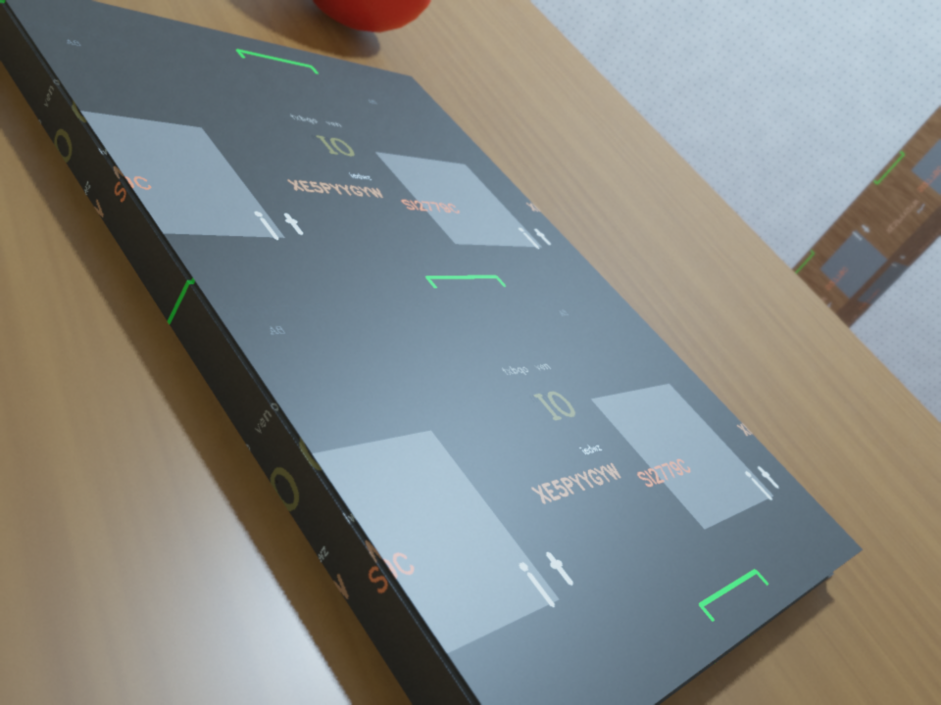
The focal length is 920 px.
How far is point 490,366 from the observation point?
23.4cm

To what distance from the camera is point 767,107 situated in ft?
9.573

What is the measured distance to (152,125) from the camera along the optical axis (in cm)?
23.3

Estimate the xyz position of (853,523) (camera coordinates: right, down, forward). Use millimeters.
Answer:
(130, 58, 313)

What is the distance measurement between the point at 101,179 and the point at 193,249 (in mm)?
32

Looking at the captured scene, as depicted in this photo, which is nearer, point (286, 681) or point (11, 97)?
point (286, 681)

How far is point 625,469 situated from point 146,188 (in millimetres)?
133

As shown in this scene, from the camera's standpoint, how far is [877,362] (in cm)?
47.2

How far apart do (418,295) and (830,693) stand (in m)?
0.145

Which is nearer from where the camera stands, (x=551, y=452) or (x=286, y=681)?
(x=286, y=681)

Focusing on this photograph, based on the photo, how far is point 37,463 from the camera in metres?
0.156

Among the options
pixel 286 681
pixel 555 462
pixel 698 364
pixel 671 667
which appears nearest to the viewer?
pixel 286 681

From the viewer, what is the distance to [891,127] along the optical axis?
2.877 meters

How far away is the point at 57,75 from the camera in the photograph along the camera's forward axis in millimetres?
227

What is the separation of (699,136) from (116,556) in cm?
304.8

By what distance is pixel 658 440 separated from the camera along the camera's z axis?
0.253 metres

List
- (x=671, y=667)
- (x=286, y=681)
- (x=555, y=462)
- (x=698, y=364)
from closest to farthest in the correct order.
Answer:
1. (x=286, y=681)
2. (x=671, y=667)
3. (x=555, y=462)
4. (x=698, y=364)

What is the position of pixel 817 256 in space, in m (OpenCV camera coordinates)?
(0.589, -0.164, 1.571)

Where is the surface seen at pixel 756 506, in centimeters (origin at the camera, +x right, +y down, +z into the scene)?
(7.9, 4.3, 25.5)

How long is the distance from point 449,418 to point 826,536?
0.127 metres

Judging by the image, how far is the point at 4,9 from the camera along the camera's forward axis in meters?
0.240

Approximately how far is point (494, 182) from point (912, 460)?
0.216 metres
